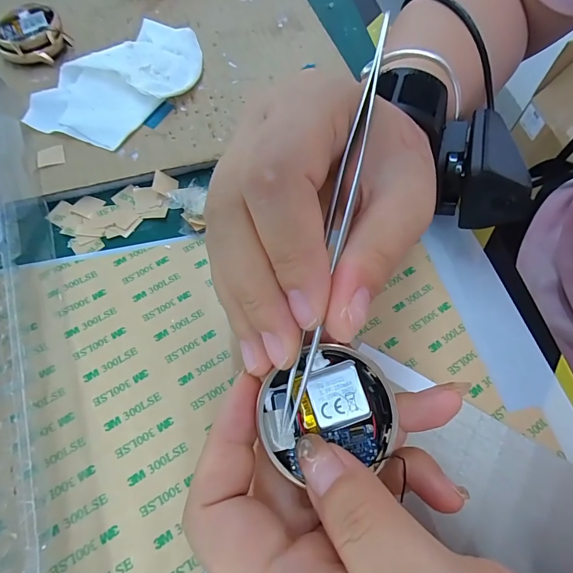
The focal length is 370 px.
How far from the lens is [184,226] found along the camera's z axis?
21.5cm

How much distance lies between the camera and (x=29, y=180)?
0.22m

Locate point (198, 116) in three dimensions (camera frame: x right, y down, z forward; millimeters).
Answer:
(-57, -111, 247)

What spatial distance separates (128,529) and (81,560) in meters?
0.02

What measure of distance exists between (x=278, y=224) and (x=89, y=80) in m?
0.23

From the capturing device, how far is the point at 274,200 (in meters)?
0.10

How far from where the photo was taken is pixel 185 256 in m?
0.21

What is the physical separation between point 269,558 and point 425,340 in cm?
12.5

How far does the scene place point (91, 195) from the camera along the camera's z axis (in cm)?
22.9

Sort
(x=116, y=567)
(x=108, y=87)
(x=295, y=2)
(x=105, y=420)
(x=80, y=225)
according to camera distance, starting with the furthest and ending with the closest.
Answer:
(x=295, y=2), (x=108, y=87), (x=80, y=225), (x=105, y=420), (x=116, y=567)

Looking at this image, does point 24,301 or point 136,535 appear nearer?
point 136,535

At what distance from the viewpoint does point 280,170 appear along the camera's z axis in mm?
94

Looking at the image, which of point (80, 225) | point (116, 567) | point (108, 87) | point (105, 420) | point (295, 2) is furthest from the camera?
point (295, 2)

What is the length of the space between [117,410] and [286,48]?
0.886 ft

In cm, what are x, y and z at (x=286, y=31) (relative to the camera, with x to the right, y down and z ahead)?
(0.0, -19.8, 29.3)

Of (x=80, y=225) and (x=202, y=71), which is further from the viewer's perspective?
(x=202, y=71)

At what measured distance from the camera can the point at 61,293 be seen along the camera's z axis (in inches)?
7.73

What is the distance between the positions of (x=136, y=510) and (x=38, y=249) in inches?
5.73

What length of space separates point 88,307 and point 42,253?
4.5 cm

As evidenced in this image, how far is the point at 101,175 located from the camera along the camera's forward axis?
0.23 metres

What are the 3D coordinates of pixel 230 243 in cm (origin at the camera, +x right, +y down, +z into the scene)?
(-1.6, -1.2, 10.7)

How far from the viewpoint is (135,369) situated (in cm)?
17.8

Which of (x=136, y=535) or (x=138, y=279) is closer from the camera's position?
(x=136, y=535)
